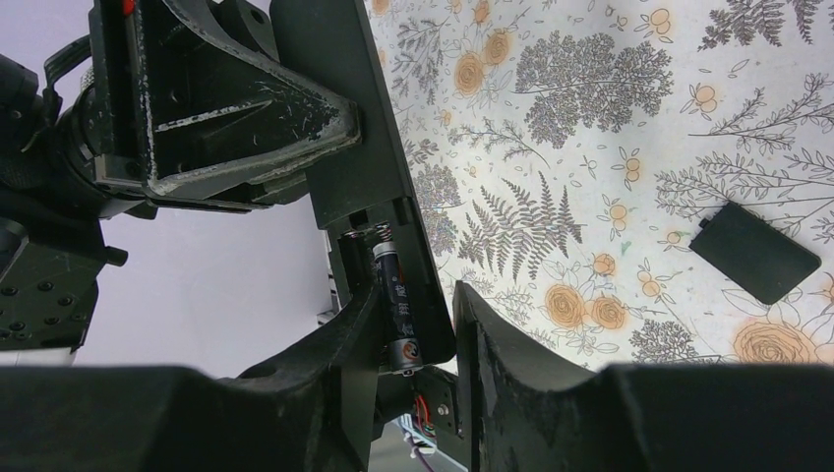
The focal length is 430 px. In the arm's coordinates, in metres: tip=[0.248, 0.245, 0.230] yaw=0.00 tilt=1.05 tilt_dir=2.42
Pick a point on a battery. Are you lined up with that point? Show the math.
Battery: at (403, 348)
Going straight down, the gripper lands at: (692, 212)
Error right in the image ~ 0.011 m, ignoring height (the point only appears left of the landing spot because of the viewpoint)
Error up in the image ~ -0.012 m
Image right, in the arm's axes = (cos(yaw), sin(yaw)) = (cos(0.00), sin(0.00)) = (1.000, 0.000)
Image up, in the arm's axes = (-sin(yaw), cos(yaw)) = (0.000, 1.000)
Move = error right * image right + error up * image up = 0.011 * (1.000, 0.000) + (-0.012) * (0.000, 1.000) = (0.011, -0.012) m
New position = tip + move = (0.248, 0.245) + (0.011, -0.012) = (0.259, 0.233) m
Distance to move = sqrt(0.011**2 + (-0.012)**2) = 0.016 m
Lined up (within 0.02 m)? 0.016 < 0.02, so yes
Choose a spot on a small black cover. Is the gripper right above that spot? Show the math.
Small black cover: at (765, 263)
Going straight down, the gripper lands at: (692, 212)
Error right in the image ~ 0.046 m
Error up in the image ~ -0.022 m
Image right, in the arm's axes = (cos(yaw), sin(yaw)) = (cos(0.00), sin(0.00)) = (1.000, 0.000)
Image up, in the arm's axes = (-sin(yaw), cos(yaw)) = (0.000, 1.000)
Move = error right * image right + error up * image up = 0.046 * (1.000, 0.000) + (-0.022) * (0.000, 1.000) = (0.046, -0.022) m
New position = tip + move = (0.248, 0.245) + (0.046, -0.022) = (0.294, 0.223) m
Distance to move = sqrt(0.046**2 + (-0.022)**2) = 0.051 m
Lined up (within 0.02 m)? 0.051 >= 0.02, so no
